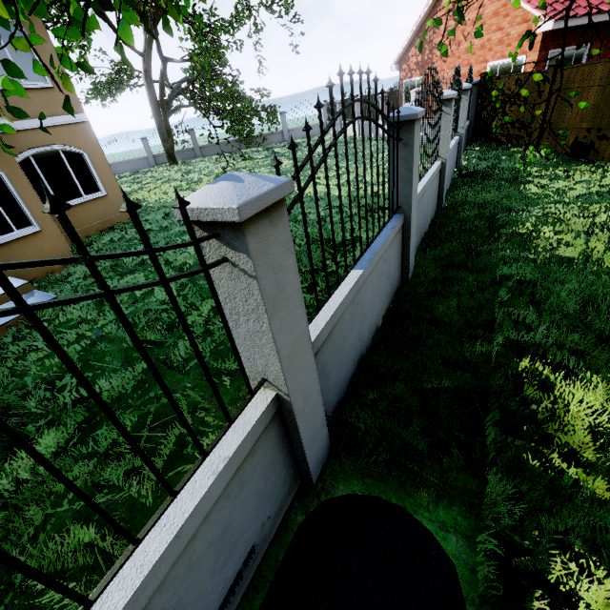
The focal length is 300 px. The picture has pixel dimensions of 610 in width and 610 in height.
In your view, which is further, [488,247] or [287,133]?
[287,133]

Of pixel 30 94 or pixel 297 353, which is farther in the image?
pixel 30 94

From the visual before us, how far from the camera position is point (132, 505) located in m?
2.77

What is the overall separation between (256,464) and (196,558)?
1.87 feet

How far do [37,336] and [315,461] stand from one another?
202 inches

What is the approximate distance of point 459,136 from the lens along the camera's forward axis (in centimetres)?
981

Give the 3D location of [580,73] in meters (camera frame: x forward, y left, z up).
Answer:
(8.64, -7.82, 6.55)

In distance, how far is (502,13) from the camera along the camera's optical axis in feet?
41.7

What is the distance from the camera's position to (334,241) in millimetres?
2742

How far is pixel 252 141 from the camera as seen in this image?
1025 inches

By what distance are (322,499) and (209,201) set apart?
8.37ft

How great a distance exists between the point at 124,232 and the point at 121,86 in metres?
22.3

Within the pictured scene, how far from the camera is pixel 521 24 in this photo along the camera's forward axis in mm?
12125

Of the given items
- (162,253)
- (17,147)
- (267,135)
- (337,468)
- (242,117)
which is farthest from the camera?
(267,135)

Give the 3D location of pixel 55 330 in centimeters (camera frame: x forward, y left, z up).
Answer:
(539, 441, -45)

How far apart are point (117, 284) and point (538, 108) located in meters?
13.5

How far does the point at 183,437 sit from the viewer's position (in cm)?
332

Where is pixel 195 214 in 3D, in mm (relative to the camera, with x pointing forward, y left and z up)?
(1460, 522, 431)

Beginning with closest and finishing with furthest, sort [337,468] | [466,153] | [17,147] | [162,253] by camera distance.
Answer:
[337,468] → [162,253] → [17,147] → [466,153]

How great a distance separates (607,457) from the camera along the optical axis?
2.36m

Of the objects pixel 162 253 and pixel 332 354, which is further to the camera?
pixel 162 253

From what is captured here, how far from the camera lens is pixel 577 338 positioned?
3371mm

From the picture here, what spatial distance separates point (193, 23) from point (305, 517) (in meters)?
32.1
